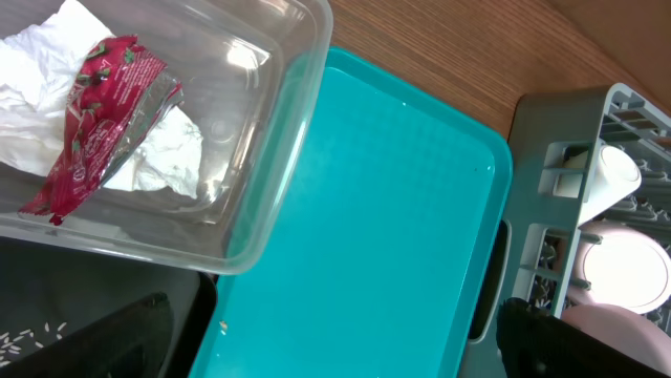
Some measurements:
* **closer_to_gripper the teal tray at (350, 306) or the red snack wrapper:** red snack wrapper
* **horizontal and vertical fingertip correction for the white napkin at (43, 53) (inches; positive means left and up):** 7, 2
* **gripper advance to level with the white napkin (inches):** 6
